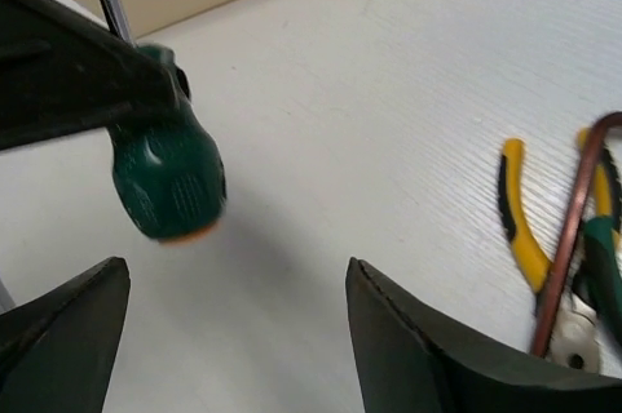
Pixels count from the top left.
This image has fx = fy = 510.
Is the gripper's aim off the screwdriver by no more than 0.015 meters?
1) No
2) Yes
Answer:
1) No
After a 0.061 meters push forward along its pointing axis, is the end effector still shy of the brown L-shaped hex key?
1) No
2) Yes
Answer:
2) Yes
0.04 meters forward along the gripper axis — would that still leave it short of the yellow pliers?
1) Yes
2) No
Answer:
2) No
What's the lateral misalignment of the brown L-shaped hex key relative to the jaws?
1) 0.184 meters to the right
2) 0.184 meters to the left
Answer:
1) 0.184 meters to the right
The yellow pliers, left of the hand or right of it?
1) right
2) left
Answer:
1) right
